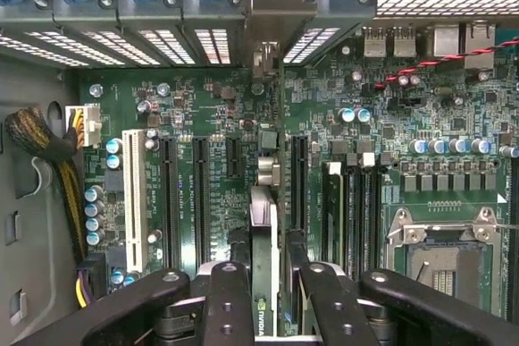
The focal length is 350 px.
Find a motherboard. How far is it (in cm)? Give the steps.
Pixel: (389, 171)
Edges: (87, 201), (511, 168)
Apparent span = sqrt((511 - 87)^2 + (201 - 168)^2) = 425 px
True span: about 27.1 cm
Distance = focal length * true span / apparent span = 350 * 27.1 / 425 = 22.3 cm
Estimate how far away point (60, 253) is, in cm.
20.4
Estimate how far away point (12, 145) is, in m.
0.164
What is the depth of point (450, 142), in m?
0.223
